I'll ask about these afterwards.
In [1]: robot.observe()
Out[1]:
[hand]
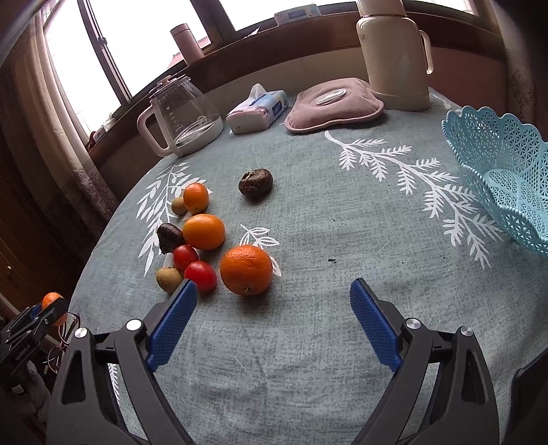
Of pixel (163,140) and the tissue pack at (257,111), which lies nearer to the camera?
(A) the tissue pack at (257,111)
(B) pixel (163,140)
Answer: (A) the tissue pack at (257,111)
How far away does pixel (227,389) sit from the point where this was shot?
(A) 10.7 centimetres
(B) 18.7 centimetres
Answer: (A) 10.7 centimetres
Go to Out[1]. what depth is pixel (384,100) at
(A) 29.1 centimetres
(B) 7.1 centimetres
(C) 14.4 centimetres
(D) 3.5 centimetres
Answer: (A) 29.1 centimetres
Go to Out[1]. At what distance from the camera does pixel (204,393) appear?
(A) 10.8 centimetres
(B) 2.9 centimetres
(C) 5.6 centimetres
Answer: (A) 10.8 centimetres
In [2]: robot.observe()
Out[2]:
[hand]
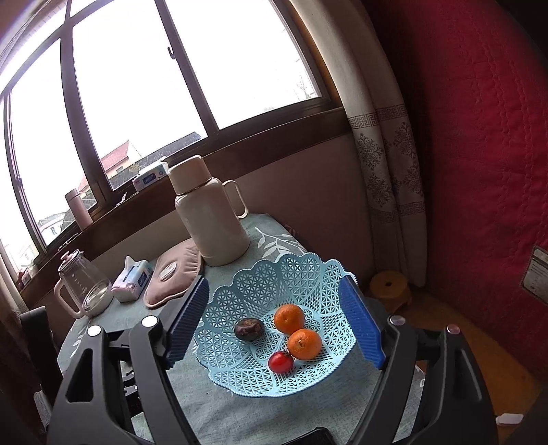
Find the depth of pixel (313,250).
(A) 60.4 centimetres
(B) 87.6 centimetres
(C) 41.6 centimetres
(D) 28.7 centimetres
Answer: (B) 87.6 centimetres
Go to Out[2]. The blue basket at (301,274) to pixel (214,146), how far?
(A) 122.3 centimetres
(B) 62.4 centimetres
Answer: (B) 62.4 centimetres
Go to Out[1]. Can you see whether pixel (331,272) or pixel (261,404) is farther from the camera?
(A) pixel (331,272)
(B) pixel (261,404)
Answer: (A) pixel (331,272)
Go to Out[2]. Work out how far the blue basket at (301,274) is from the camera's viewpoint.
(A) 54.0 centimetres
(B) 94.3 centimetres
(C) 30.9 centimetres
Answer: (C) 30.9 centimetres
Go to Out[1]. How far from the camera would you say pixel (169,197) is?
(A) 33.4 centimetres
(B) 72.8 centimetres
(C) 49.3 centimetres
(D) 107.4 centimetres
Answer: (A) 33.4 centimetres
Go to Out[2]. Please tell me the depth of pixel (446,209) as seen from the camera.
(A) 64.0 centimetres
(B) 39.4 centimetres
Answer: (A) 64.0 centimetres
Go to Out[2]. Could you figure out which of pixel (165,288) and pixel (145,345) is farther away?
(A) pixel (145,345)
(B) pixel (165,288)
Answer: (B) pixel (165,288)
